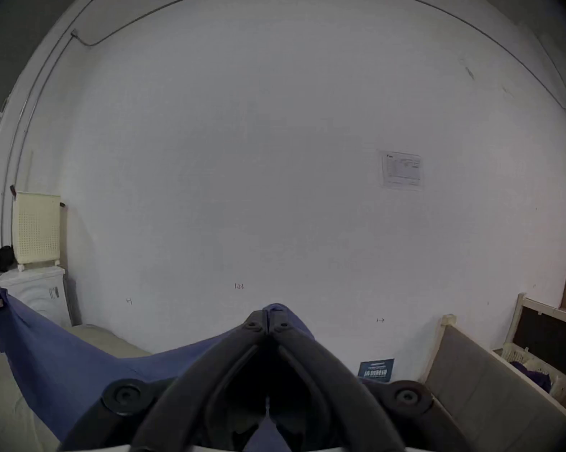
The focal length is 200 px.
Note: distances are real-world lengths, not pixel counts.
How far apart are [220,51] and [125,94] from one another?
695mm

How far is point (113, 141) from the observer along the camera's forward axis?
873 millimetres

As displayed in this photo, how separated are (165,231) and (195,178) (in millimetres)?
280

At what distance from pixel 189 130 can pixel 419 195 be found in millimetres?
1070

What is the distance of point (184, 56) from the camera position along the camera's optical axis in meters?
0.84

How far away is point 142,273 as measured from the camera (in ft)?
2.77

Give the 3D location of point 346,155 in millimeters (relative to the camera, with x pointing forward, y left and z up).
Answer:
(763, -256, 281)

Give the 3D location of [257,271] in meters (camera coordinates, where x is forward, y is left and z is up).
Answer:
(0.797, 0.101, -0.182)

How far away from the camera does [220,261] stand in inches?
31.91

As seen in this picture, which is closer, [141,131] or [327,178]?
[327,178]

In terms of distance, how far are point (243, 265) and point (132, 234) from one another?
617 mm

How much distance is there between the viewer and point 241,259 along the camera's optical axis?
80.3 cm

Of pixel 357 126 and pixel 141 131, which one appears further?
pixel 141 131

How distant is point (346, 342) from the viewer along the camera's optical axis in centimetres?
76.4

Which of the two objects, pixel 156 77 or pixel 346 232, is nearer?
pixel 346 232

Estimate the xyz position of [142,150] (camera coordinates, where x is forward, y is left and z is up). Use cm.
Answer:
(85.4, 72.9, 39.5)

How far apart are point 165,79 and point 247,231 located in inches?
40.35

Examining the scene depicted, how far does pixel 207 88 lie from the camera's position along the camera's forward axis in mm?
825

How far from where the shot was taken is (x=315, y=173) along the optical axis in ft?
2.55

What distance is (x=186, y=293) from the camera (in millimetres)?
821

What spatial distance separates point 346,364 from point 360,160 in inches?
34.73
